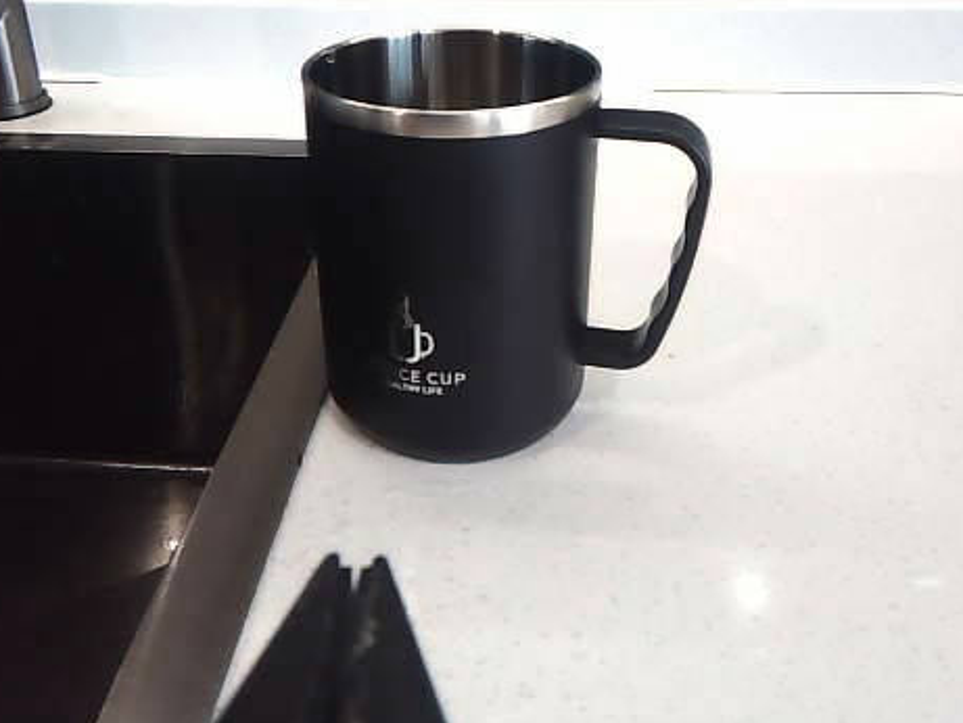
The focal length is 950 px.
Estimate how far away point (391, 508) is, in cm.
25.9
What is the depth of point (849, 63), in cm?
58.7
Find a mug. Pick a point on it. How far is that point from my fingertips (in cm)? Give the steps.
Where the fingertips would meet: pixel (359, 596), depth ≈ 9.6 cm
Mug: pixel (448, 241), depth ≈ 24.0 cm
Ahead = object depth - fingertip depth = 24.0 - 9.6 = 14.4 cm
Right of the fingertips ≈ 0.9 cm
Down from the fingertips ≈ -3.4 cm
Straight-line distance = √(ahead² + right² + down²) = √(14.4² + 0.9² + (-3.4)²) = 14.8 cm
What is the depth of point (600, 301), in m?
0.363
